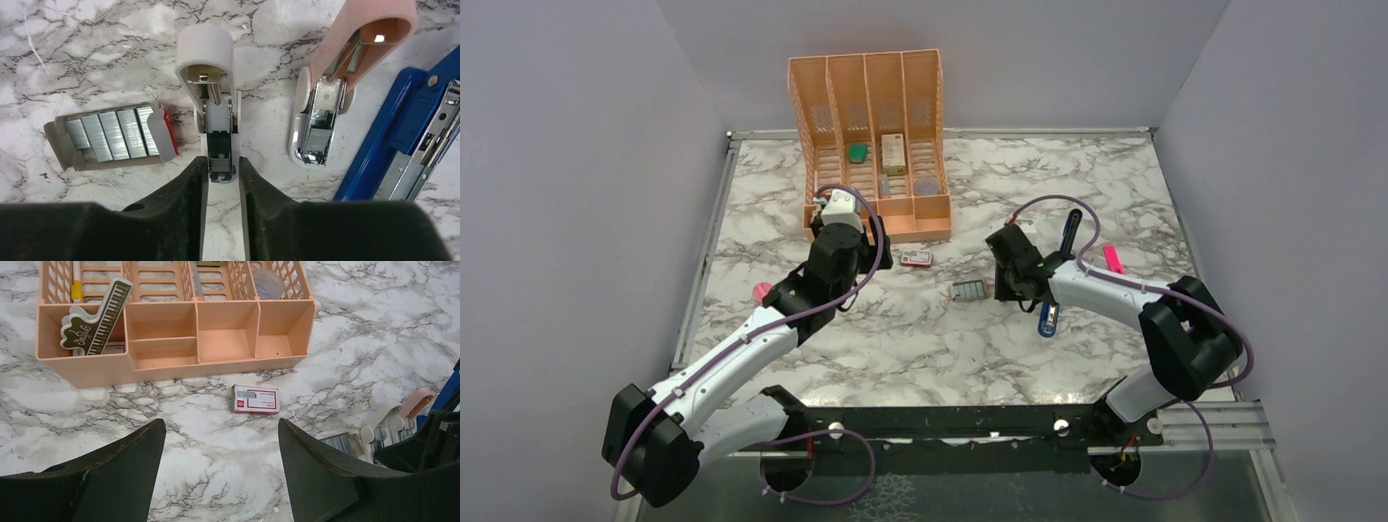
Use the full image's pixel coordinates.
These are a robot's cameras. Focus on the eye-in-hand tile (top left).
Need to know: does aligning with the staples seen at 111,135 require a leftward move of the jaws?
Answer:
Yes.
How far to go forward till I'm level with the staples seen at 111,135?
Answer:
Around 0.02 meters.
